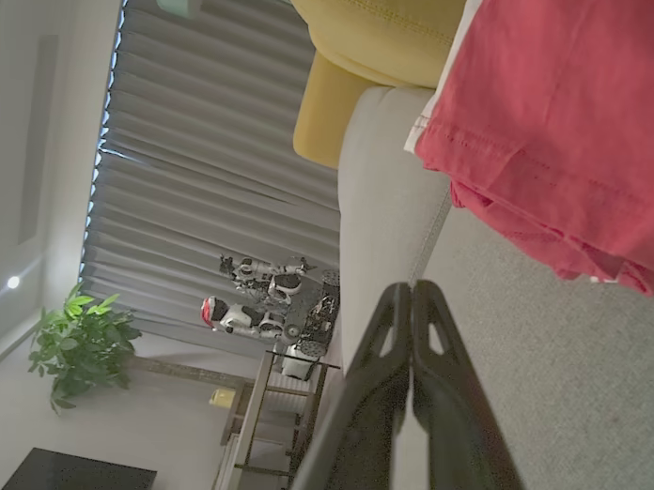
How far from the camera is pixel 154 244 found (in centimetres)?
414.5

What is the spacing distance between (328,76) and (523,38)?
8.947 feet

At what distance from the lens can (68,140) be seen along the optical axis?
3865 millimetres

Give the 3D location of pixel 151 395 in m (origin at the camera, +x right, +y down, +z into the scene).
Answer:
(-1.268, 1.110, 3.609)

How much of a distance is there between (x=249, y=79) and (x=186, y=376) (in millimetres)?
2306

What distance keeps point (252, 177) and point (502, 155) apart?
3.866 metres

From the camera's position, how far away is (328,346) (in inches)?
136.25

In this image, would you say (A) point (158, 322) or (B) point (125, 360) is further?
(A) point (158, 322)

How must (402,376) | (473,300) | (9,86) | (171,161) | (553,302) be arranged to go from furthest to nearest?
(171,161) → (9,86) → (473,300) → (553,302) → (402,376)

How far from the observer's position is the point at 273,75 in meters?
3.677

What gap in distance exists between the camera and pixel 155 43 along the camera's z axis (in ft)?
12.016

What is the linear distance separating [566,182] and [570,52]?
0.143ft

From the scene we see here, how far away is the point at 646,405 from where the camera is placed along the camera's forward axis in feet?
0.481

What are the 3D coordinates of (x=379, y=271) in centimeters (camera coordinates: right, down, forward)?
(8.4, 4.3, 74.7)

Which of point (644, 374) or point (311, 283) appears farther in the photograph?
point (311, 283)

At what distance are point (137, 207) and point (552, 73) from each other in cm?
421.9

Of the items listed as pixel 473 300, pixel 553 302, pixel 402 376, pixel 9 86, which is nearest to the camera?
pixel 402 376

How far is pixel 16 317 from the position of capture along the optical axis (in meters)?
4.088

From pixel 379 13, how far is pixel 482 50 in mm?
365

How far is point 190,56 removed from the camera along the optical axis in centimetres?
367.5

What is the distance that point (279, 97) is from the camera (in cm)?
372.6

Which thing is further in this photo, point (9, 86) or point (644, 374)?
point (9, 86)

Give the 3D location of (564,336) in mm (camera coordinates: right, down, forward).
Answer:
(108, 42, 197)
